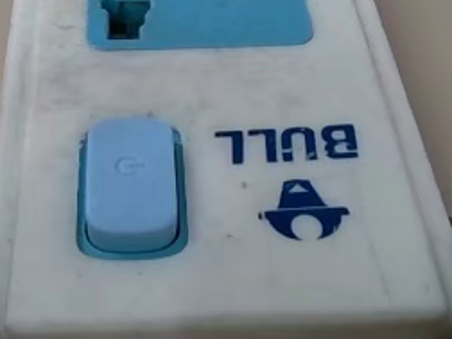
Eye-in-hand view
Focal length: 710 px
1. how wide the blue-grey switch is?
About 10 mm across.
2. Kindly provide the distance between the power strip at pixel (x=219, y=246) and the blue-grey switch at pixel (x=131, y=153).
I get 15 mm.
